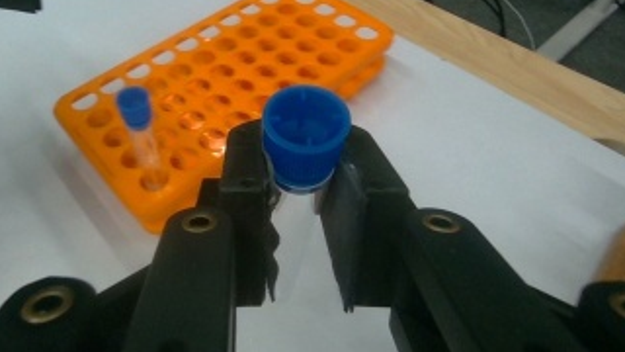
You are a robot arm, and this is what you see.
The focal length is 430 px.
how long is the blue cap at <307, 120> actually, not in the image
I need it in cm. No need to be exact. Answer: Roughly 2 centimeters.
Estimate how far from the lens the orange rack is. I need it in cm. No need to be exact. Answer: 35 centimeters or so.
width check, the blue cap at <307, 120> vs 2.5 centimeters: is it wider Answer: no
